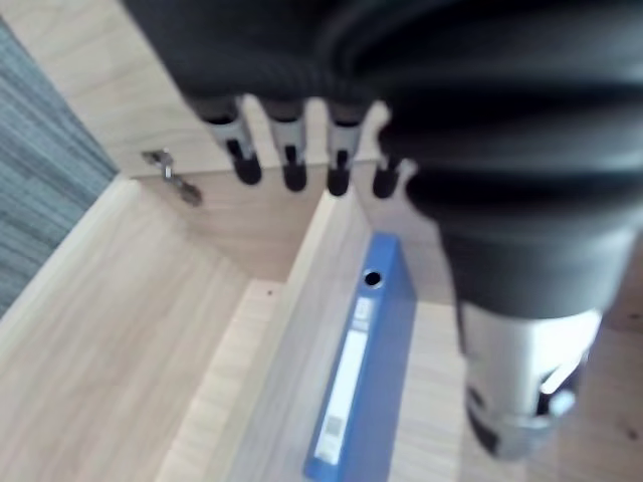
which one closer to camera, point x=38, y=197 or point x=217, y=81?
The closer one is point x=217, y=81.
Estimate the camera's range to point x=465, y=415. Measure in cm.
45.6 centimeters from the camera.
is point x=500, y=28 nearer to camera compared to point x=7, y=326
Yes.
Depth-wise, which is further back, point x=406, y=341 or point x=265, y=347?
Point x=406, y=341, by depth.
